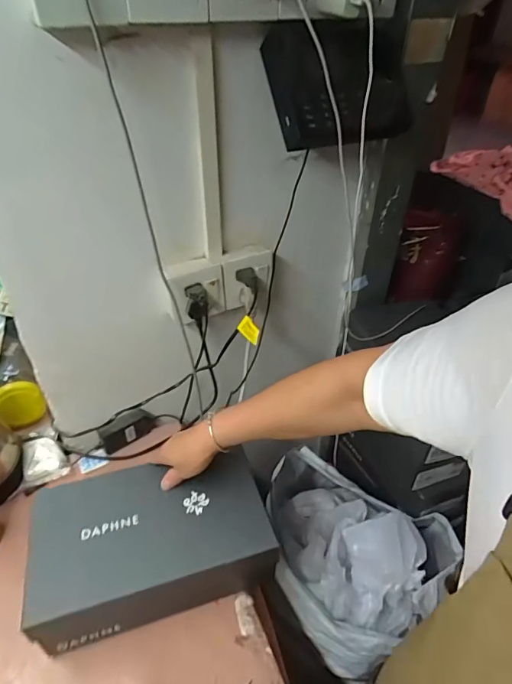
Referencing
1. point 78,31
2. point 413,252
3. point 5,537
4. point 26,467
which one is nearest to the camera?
point 78,31

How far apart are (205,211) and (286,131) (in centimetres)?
16.2

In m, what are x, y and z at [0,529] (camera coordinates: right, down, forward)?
(-0.380, 0.279, 0.649)

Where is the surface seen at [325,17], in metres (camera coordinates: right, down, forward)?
(0.085, -0.393, 0.529)

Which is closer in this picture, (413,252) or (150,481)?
(150,481)

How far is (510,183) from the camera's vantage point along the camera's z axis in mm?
825

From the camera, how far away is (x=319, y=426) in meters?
0.47

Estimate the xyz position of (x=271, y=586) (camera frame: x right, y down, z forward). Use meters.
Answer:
(0.026, 0.411, 0.736)

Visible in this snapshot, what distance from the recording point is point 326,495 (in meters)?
0.86

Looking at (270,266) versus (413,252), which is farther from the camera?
(413,252)

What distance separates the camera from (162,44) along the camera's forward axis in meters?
0.48

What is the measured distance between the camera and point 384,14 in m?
0.57

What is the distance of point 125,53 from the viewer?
19.49 inches

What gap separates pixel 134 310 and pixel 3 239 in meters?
0.21

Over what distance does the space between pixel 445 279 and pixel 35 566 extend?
849 mm

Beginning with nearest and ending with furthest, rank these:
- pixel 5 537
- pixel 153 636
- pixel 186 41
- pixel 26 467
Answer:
pixel 186 41 → pixel 153 636 → pixel 5 537 → pixel 26 467

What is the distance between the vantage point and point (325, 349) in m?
0.91

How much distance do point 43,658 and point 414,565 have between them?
1.705 feet

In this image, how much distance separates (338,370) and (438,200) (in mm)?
579

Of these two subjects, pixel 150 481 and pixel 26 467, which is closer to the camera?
pixel 150 481

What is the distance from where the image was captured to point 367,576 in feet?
2.21

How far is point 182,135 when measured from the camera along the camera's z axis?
0.63 m

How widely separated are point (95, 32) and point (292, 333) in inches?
23.12
